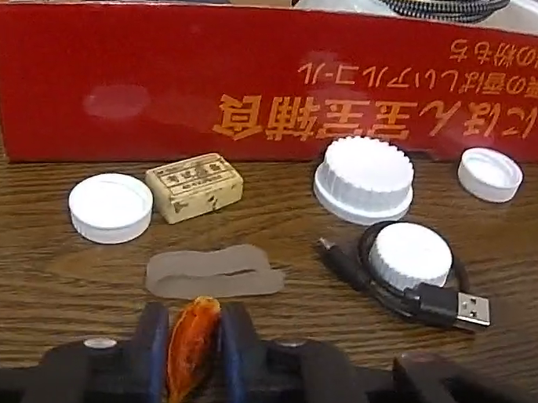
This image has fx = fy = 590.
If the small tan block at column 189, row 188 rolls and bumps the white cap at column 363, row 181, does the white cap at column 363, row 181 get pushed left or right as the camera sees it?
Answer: right
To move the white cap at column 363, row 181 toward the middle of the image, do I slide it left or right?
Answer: left
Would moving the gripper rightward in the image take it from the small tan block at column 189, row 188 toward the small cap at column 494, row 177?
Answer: yes
